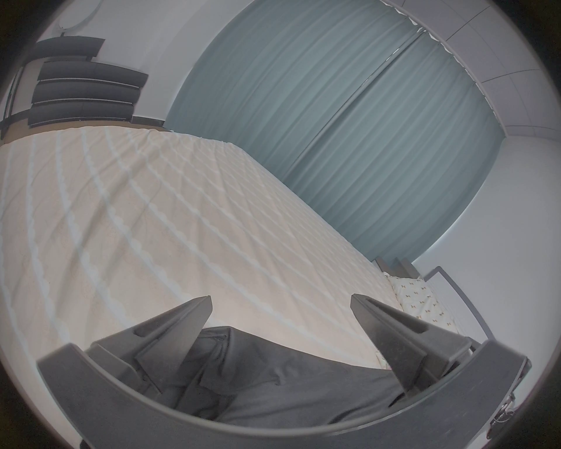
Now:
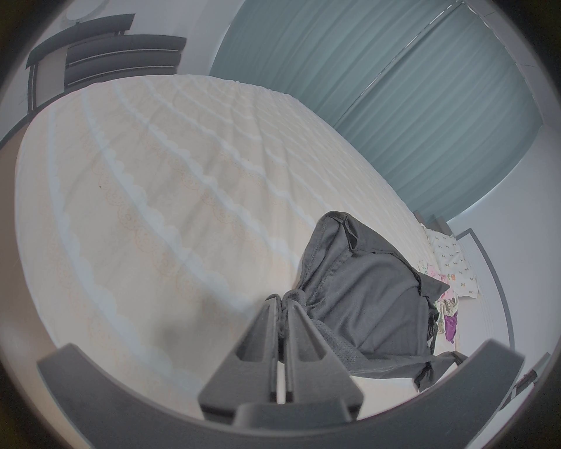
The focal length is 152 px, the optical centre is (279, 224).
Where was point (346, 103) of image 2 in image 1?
[297, 151]
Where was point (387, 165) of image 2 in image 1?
[342, 214]
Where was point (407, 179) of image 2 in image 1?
[365, 226]
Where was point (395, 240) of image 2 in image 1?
[335, 345]
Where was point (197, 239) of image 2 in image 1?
out of view
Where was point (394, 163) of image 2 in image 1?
[350, 210]
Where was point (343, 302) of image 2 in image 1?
out of view
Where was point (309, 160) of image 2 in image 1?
[173, 254]
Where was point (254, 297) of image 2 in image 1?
out of view
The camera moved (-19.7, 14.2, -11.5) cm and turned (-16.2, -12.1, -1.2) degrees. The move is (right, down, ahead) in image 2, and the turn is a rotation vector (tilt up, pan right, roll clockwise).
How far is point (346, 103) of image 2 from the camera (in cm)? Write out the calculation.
Match in image 1: (297, 151)
Lens distortion: too large to triangulate
Depth: about 107.1 cm
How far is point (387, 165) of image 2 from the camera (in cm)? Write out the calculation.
Match in image 1: (342, 214)
Lens distortion: too large to triangulate
Depth: about 124.8 cm
